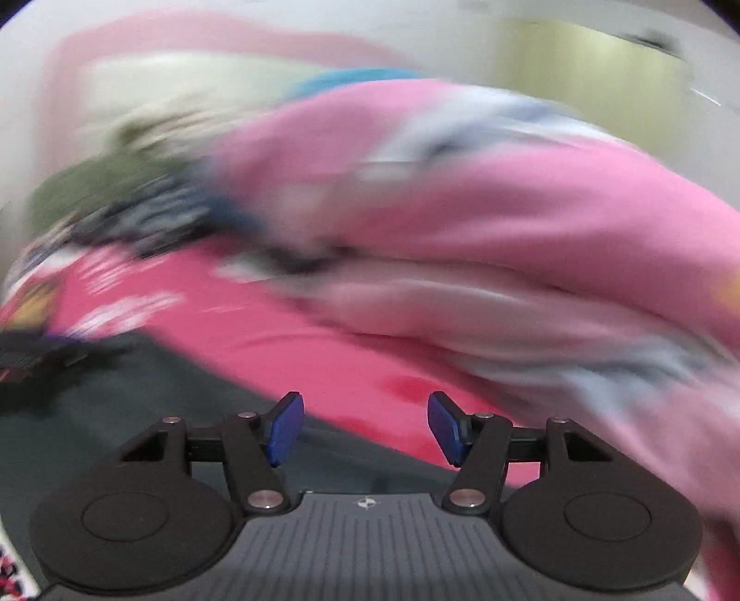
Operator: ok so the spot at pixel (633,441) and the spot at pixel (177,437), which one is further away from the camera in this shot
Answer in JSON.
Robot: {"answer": "spot at pixel (633,441)"}
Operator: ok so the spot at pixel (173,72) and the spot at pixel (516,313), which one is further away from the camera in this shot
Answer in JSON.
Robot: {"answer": "spot at pixel (173,72)"}
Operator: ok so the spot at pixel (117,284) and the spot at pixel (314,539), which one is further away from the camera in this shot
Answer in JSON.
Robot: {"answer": "spot at pixel (117,284)"}
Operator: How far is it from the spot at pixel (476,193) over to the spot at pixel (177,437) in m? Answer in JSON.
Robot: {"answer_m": 0.265}
